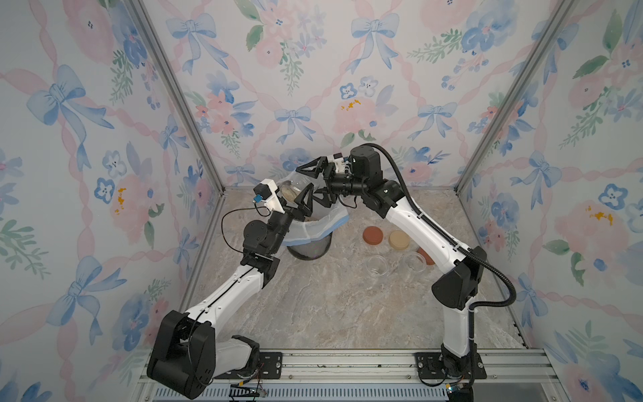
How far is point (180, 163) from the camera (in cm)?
92.6
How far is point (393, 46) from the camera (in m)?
0.802
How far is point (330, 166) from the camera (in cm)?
65.3
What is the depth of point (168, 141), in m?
0.873
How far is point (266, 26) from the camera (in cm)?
76.4
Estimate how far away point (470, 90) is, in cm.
90.9
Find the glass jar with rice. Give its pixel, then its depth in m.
(375, 265), 0.959 m
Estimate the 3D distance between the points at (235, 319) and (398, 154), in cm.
93.4
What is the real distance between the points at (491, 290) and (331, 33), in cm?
103.6
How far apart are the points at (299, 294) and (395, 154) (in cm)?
72.2
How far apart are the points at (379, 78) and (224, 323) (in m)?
0.885
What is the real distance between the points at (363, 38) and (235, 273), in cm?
79.2
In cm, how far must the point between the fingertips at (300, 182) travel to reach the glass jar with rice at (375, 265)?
46.6
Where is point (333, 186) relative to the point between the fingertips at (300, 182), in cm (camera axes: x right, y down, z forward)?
9.2, 1.6, -4.0
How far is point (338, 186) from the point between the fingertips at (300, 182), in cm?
11.5
